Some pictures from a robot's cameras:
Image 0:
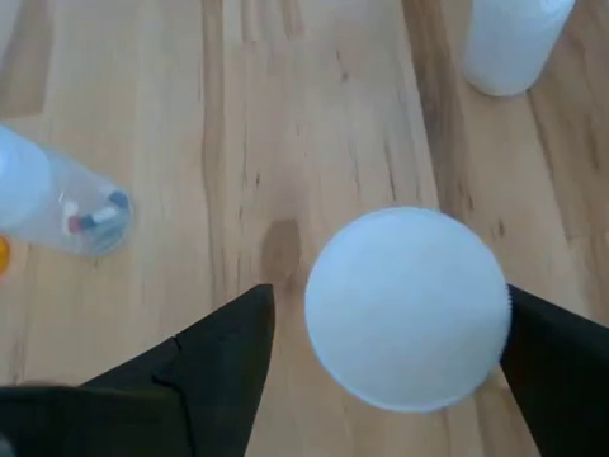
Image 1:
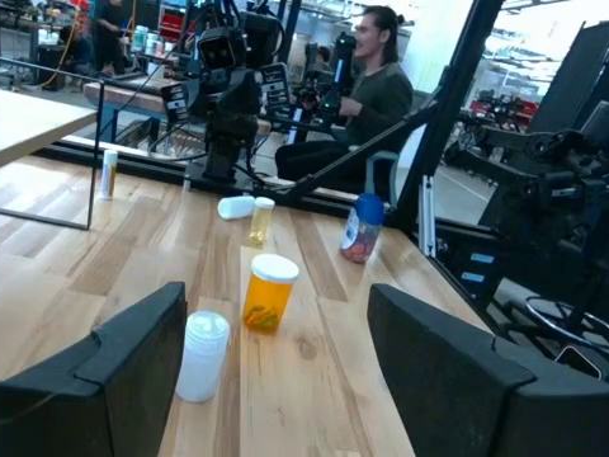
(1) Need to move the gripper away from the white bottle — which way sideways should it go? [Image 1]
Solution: right
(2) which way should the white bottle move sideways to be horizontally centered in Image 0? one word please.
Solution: left
